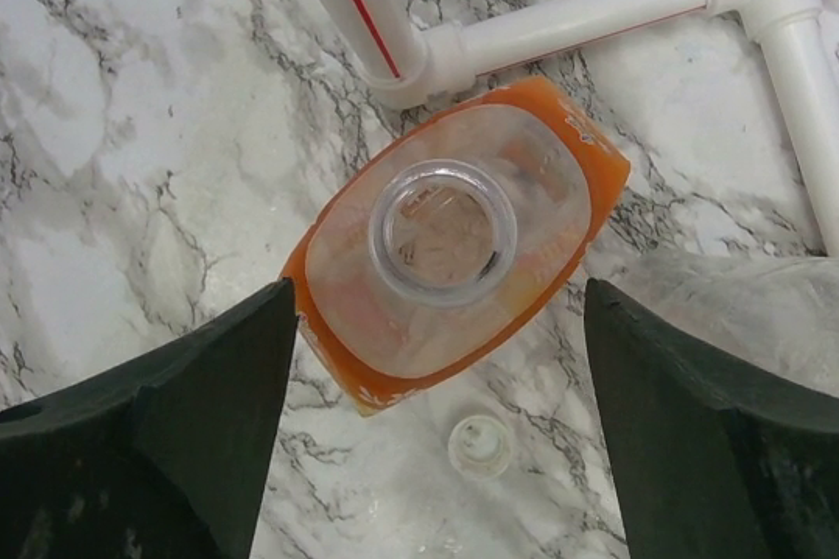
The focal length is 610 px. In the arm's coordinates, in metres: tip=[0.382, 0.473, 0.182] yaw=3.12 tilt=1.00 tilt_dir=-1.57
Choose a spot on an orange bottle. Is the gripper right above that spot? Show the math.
Orange bottle: at (445, 245)
Going straight down, the gripper lands at: (438, 294)
Error right in the picture ≈ 0.004 m
Error up in the picture ≈ 0.010 m
Picture right, in the arm's axes = (cos(yaw), sin(yaw)) = (cos(3.12), sin(3.12)) = (-1.000, 0.022)
Picture up, in the arm's axes = (-sin(yaw), cos(yaw)) = (-0.022, -1.000)
Move = error right × picture right + error up × picture up = 0.004 × (-1.000, 0.022) + 0.010 × (-0.022, -1.000) = (-0.004, -0.010) m
New position = tip + move = (0.382, 0.473) + (-0.004, -0.010) = (0.378, 0.463) m
Length of the move = √((-0.004)² + (-0.010)²) = 0.011 m
Lined up (within 0.02 m)? 0.011 < 0.02, so yes
